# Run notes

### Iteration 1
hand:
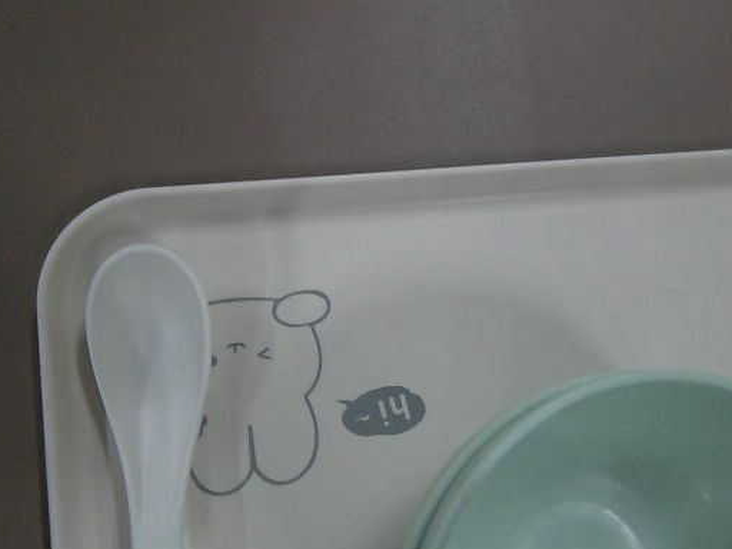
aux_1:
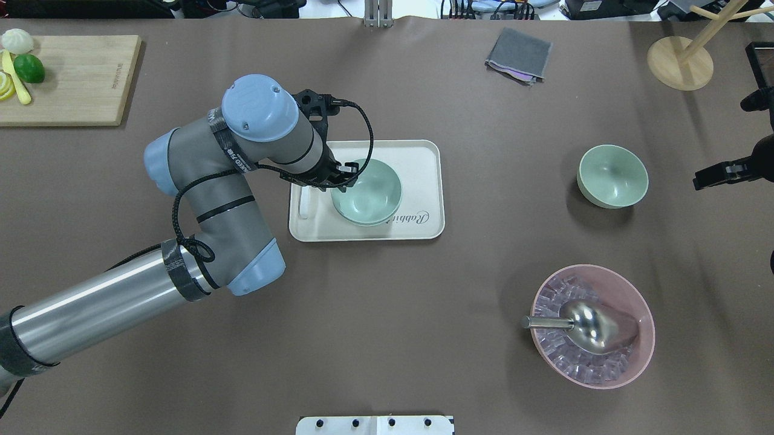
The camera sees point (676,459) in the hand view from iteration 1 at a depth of 190 millimetres.

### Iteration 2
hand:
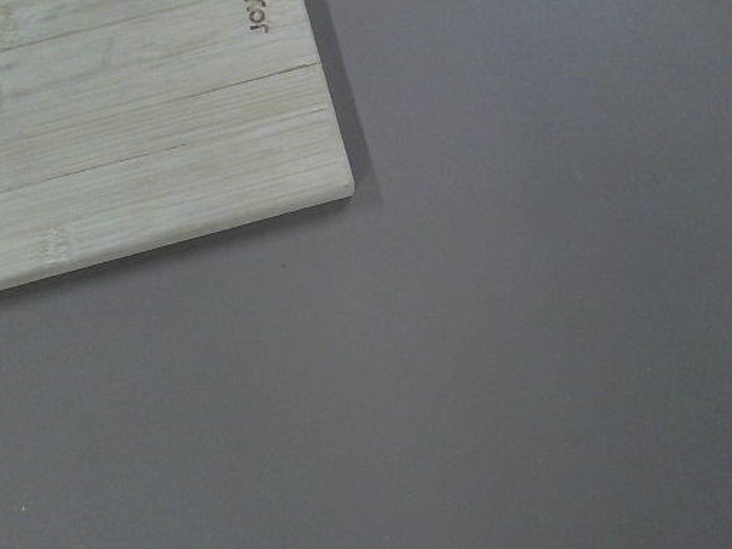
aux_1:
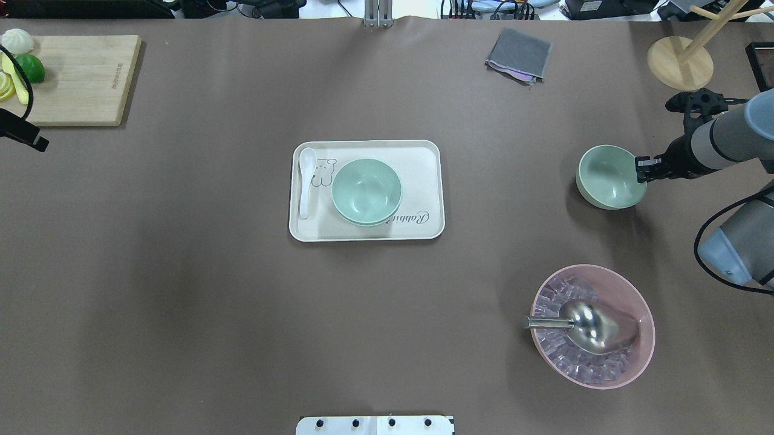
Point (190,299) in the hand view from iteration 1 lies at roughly 202 millimetres from the camera.
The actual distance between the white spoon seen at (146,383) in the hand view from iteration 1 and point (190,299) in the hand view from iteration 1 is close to 29 millimetres.
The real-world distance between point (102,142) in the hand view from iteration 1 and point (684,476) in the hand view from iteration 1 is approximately 212 millimetres.
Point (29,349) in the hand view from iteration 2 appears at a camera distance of 331 millimetres.
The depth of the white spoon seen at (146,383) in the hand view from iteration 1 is 201 millimetres.
